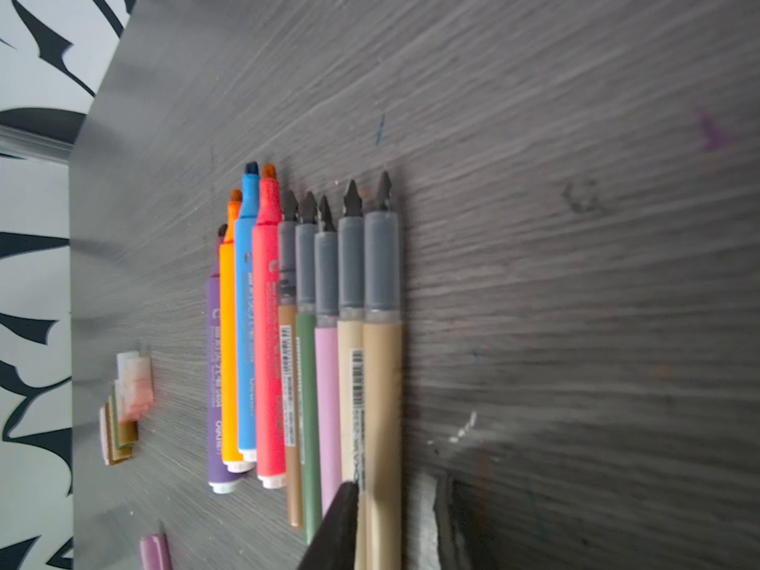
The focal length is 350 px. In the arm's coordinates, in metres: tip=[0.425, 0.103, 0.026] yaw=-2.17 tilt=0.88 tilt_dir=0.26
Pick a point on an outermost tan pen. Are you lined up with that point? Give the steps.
Outermost tan pen: at (382, 389)
Where the gripper would land if it went straight down: (422, 483)
Offset right in the picture ~ -0.008 m
Offset up in the picture ~ 0.026 m
Picture right, in the arm's axes = (cos(yaw), sin(yaw)) = (cos(-2.17), sin(-2.17)) = (-0.564, -0.826)
Picture up, in the arm's axes = (-sin(yaw), cos(yaw)) = (0.826, -0.564)
Move = offset right * picture right + offset up * picture up = -0.008 * (-0.564, -0.826) + 0.026 * (0.826, -0.564) = (0.026, -0.008) m
Goal = tip + move = (0.425, 0.103) + (0.026, -0.008) = (0.451, 0.095) m
Distance to move = sqrt(0.026**2 + (-0.008)**2) = 0.027 m
Lined up (within 0.02 m)? 0.027 >= 0.02, so no
